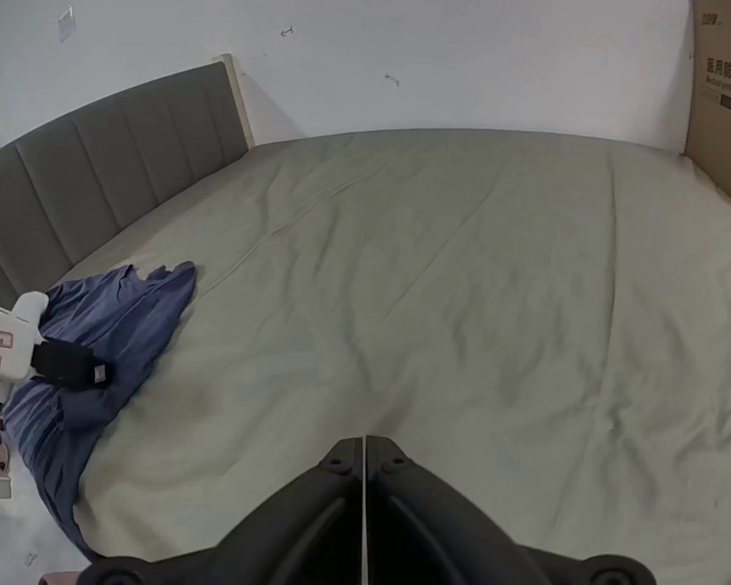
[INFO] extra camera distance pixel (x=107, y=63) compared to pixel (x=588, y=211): 728mm
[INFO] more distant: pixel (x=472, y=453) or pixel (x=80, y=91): pixel (x=80, y=91)
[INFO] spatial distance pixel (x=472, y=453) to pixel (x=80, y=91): 2439mm
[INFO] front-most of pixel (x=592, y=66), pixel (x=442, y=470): pixel (x=442, y=470)
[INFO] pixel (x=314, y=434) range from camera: 271mm
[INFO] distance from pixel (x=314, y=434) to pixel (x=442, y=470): 107mm
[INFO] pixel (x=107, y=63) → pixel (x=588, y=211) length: 2079mm
